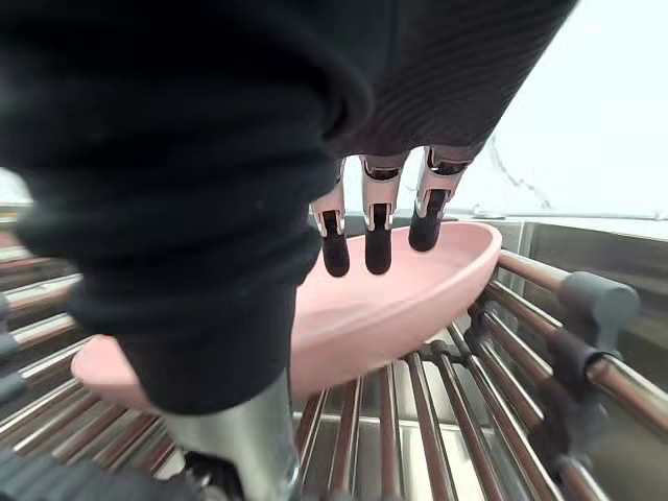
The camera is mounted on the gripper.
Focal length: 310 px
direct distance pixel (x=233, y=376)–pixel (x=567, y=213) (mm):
473
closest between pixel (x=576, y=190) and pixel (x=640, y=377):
pixel (x=640, y=377)
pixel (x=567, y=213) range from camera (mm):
397
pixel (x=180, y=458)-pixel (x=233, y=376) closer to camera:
pixel (x=233, y=376)
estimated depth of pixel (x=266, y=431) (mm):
65
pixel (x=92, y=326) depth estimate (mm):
48
